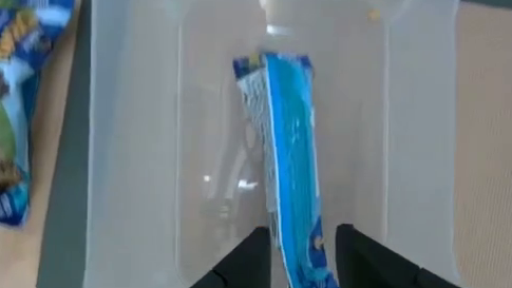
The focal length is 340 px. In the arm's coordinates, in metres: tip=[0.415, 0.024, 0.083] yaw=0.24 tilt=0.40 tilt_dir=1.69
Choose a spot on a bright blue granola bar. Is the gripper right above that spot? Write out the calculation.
Bright blue granola bar: at (288, 164)
Spot straight below the gripper: (279, 217)
Gap right in the picture ≈ -0.001 m
Gap up in the picture ≈ 0.025 m
Picture right, in the arm's axes = (cos(yaw), sin(yaw)) = (cos(0.24), sin(0.24)) = (0.971, 0.238)
Picture up, in the arm's axes = (-sin(yaw), cos(yaw)) = (-0.238, 0.971)
Move = gap right * picture right + gap up * picture up = -0.001 * (0.971, 0.238) + 0.025 * (-0.238, 0.971) = (-0.007, 0.024) m
Goal = tip + move = (0.415, 0.024) + (-0.007, 0.024) = (0.408, 0.048) m
Length of the move = sqrt((-0.007)^2 + 0.024^2) = 0.025 m
Lined up (within 0.02 m)? 0.025 >= 0.02, so no
